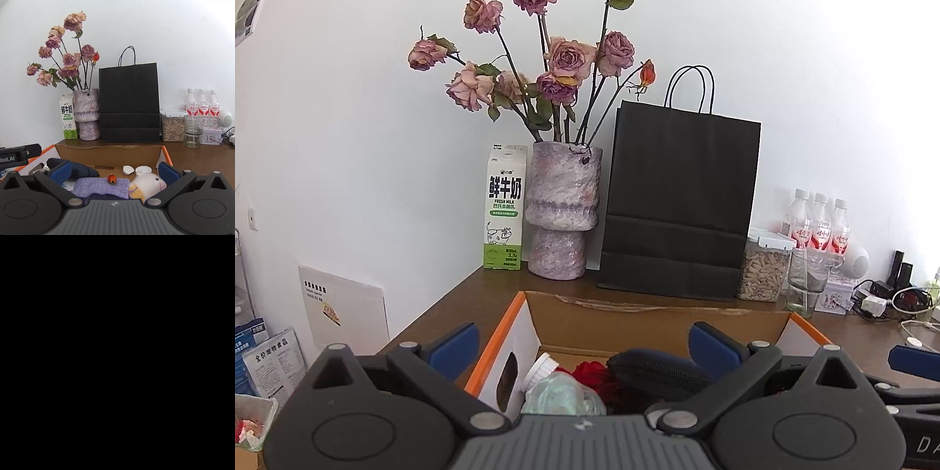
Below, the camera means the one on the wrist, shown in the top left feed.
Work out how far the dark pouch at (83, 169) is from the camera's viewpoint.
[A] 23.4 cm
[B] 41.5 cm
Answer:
[A] 23.4 cm
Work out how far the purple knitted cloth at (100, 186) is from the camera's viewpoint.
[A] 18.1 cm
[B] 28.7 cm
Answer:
[A] 18.1 cm
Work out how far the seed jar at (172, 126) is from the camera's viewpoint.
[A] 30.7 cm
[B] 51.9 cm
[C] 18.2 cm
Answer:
[B] 51.9 cm
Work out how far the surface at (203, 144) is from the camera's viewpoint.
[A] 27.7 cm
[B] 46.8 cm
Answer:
[B] 46.8 cm
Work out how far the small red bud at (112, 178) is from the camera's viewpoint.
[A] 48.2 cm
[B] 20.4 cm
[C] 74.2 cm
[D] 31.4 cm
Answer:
[B] 20.4 cm
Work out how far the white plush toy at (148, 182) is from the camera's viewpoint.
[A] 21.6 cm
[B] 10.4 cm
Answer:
[A] 21.6 cm
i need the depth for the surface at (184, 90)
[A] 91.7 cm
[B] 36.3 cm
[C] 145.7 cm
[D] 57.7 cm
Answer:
[D] 57.7 cm
